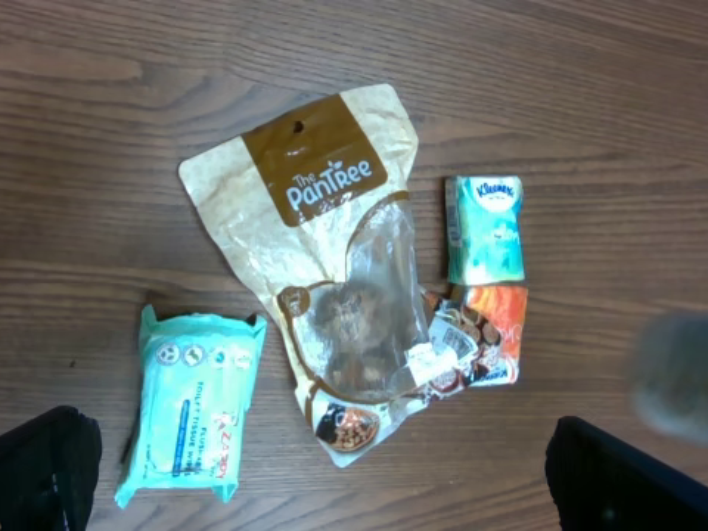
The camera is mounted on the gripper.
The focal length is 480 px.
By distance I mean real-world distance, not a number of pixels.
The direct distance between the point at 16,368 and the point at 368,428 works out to 223 mm.
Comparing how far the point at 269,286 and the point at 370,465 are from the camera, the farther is the point at 370,465.
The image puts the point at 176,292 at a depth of 298 mm.
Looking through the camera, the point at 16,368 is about 271 mm away.
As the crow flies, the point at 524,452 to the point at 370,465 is 142 mm.
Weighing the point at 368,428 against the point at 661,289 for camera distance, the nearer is the point at 368,428.
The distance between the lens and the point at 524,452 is 417 mm.
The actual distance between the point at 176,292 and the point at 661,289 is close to 413 mm.
